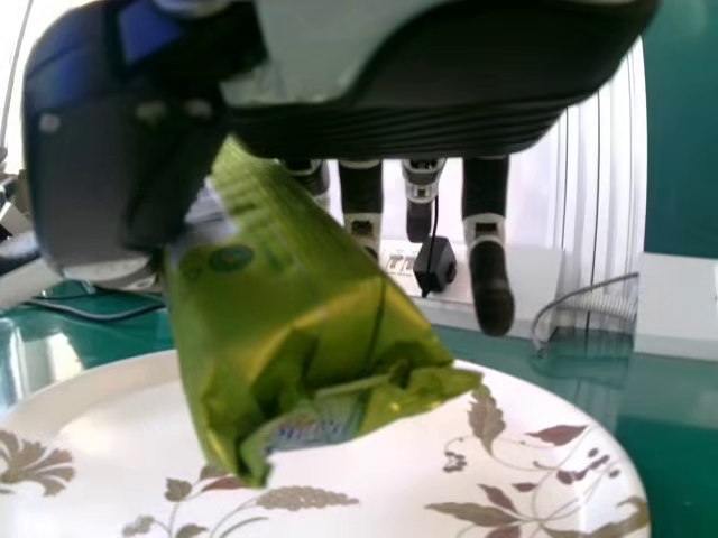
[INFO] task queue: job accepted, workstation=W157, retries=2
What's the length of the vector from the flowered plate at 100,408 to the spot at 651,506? roughly 28.9 centimetres
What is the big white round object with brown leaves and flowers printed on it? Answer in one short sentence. It is a plate with a floral pattern.
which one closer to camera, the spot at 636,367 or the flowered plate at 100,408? The closer one is the flowered plate at 100,408.
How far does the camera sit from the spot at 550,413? Around 21.3 centimetres.
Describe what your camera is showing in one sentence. A dark robotic hand holds a shiny green packet above a patterned white plate on a green surface, with a power strip and a plugged-in black adapter behind.
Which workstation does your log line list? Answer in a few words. Workstation W157
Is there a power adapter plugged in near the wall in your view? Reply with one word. Yes
